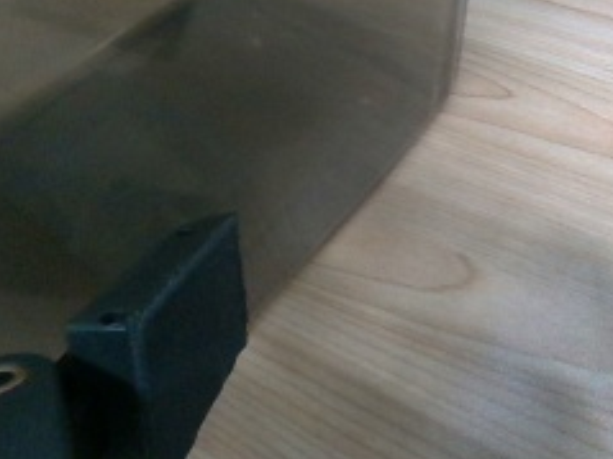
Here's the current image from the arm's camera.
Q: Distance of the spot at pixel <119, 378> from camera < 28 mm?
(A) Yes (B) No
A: B
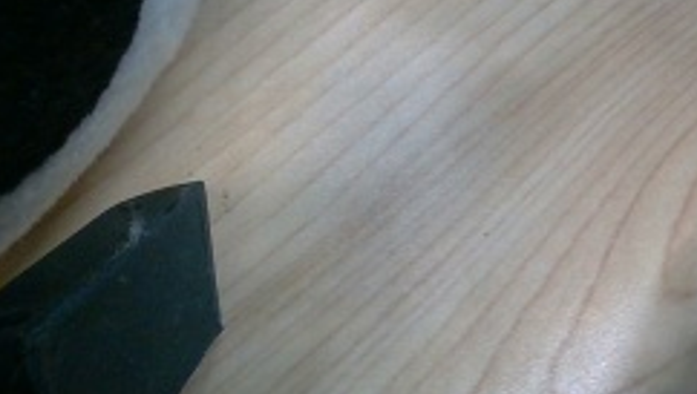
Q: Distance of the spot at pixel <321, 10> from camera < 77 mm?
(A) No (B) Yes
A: A
